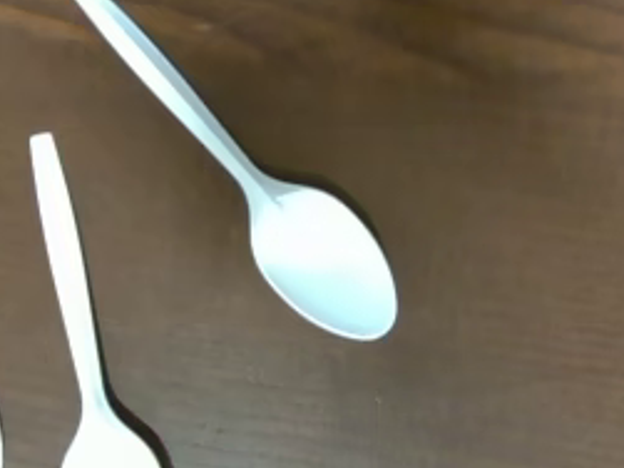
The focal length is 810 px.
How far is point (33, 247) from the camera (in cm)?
29.0
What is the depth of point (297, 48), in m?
0.289
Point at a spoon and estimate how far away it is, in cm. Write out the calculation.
Location: (319, 252)
Edge pixels: (112, 49), (390, 327)
Size in the image = √((390 - 112)² + (327 - 49)²) = 393 px
Real size ≈ 14.1 cm
Distance from the camera = focal length · real size / size in the image = 810 · 14.1 / 393 = 29.1 cm
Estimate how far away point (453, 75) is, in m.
0.286
